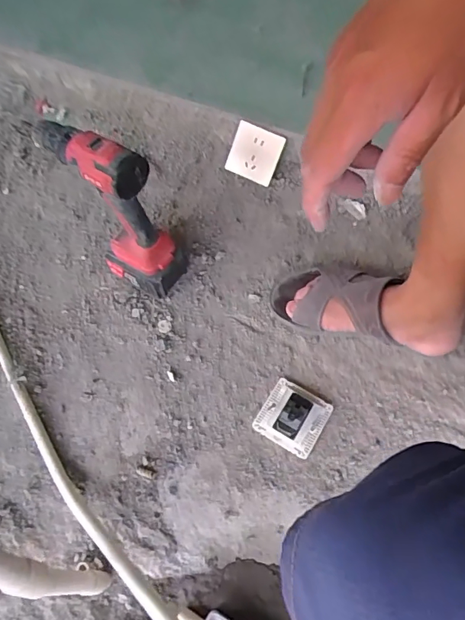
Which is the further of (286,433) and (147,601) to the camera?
(286,433)

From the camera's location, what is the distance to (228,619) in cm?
51.4

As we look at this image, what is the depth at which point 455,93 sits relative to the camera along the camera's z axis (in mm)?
235

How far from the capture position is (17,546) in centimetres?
56.5

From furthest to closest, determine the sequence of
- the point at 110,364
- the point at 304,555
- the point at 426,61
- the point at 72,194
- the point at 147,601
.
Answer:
1. the point at 72,194
2. the point at 110,364
3. the point at 147,601
4. the point at 304,555
5. the point at 426,61

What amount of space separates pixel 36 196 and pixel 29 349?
0.287m

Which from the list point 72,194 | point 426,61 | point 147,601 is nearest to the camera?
point 426,61

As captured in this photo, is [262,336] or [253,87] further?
[253,87]

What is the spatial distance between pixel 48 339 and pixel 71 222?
21.3 cm

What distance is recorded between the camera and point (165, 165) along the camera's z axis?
32.99 inches

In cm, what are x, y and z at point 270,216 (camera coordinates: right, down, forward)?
(6.3, -15.5, 78.4)

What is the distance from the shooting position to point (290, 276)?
0.711 meters

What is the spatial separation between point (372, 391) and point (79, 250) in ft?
1.645

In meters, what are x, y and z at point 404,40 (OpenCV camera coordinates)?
(0.082, -0.129, 0.225)

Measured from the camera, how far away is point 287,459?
2.005 ft

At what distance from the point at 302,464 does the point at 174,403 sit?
0.614 feet

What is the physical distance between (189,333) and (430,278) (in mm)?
336

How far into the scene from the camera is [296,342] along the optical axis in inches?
26.93

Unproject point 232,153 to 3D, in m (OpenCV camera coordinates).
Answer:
(0.001, -0.266, 0.799)

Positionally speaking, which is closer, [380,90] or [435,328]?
[380,90]

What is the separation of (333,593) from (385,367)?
464 mm

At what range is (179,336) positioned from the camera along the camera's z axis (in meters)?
0.689

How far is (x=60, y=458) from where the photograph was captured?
0.605m
